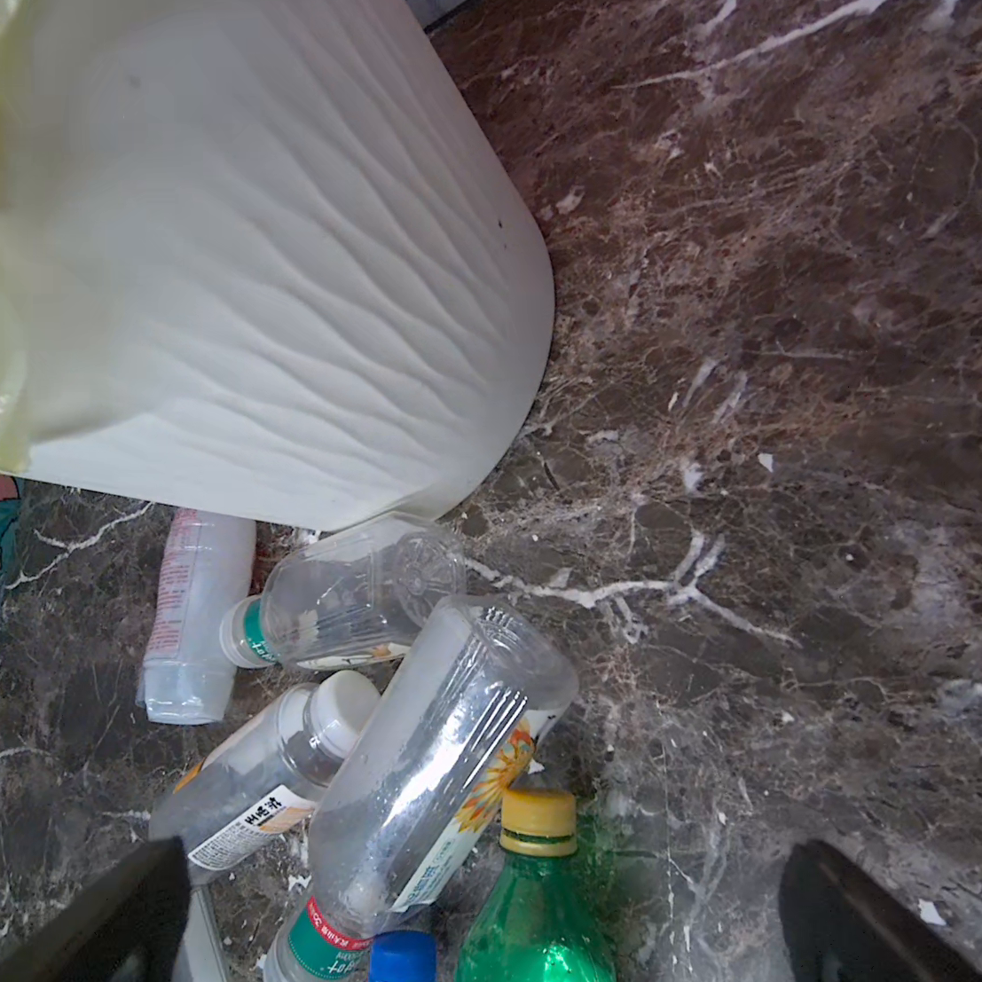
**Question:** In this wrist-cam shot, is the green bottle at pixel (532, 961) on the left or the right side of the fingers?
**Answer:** Right

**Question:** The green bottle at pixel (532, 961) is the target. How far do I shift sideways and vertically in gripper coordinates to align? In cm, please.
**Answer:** Right 1.9cm, down 14.1cm

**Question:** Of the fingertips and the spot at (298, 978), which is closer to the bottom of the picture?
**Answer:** The spot at (298, 978)

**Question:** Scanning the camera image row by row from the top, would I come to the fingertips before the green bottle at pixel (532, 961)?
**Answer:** Yes

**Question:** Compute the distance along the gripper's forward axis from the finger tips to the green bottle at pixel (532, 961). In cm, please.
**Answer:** 6.7cm

